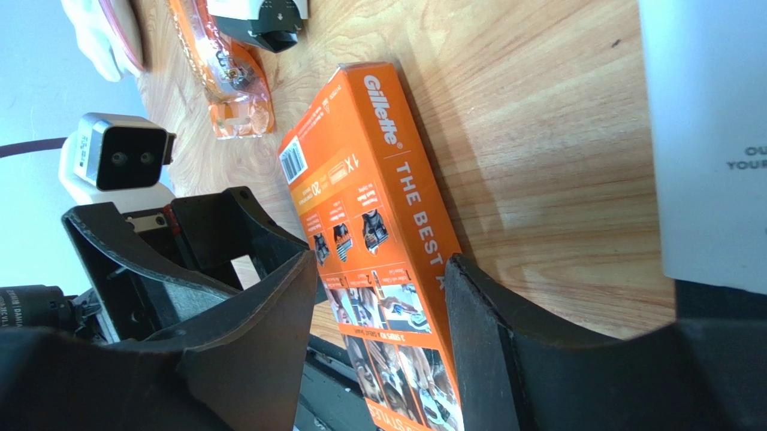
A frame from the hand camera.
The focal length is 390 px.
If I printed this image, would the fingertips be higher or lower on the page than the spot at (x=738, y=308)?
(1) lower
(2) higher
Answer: 2
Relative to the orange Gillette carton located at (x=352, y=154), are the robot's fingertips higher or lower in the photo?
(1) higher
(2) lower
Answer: 2
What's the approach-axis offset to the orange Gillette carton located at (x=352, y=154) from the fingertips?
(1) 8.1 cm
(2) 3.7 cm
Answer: 2
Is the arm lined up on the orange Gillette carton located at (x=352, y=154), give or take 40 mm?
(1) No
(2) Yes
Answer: 2
